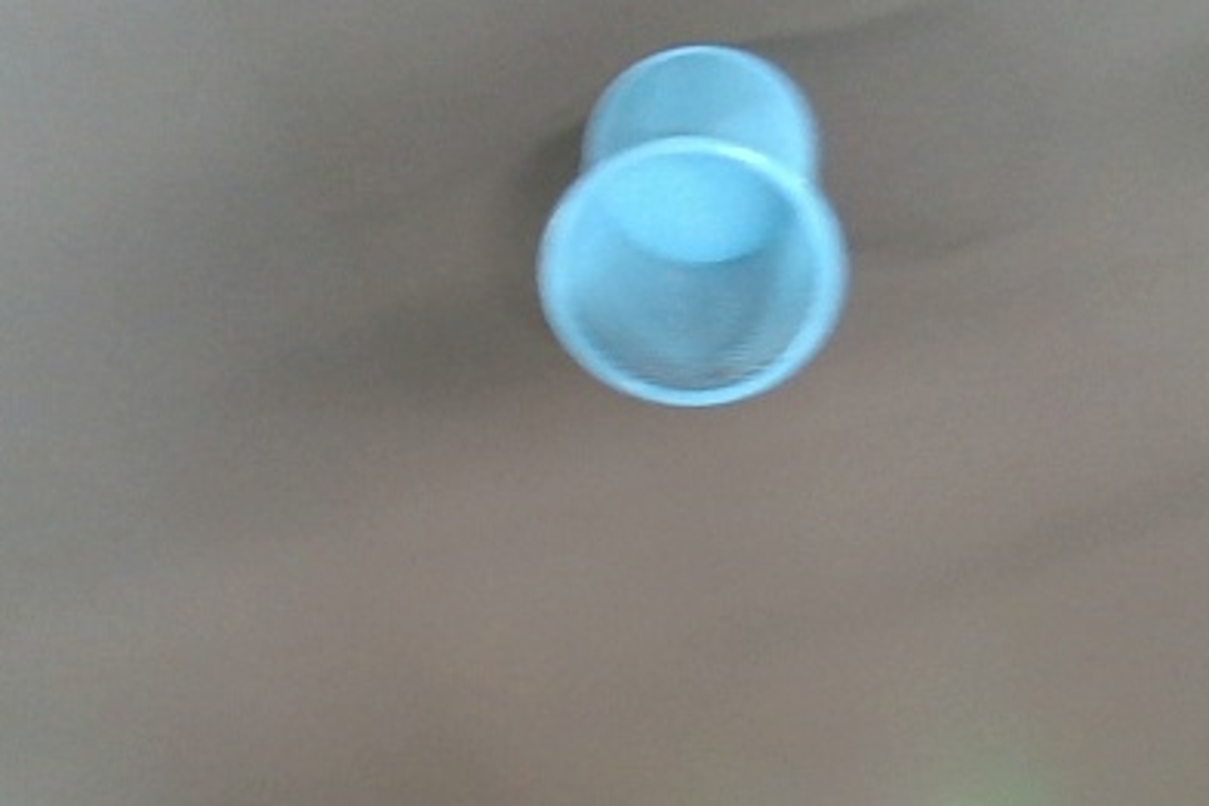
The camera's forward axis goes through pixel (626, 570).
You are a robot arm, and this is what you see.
Relative to the camera, where is the blue cup? Axes are x right, y down, z forward; units are metres. Answer: (0.025, -0.116, 0.454)
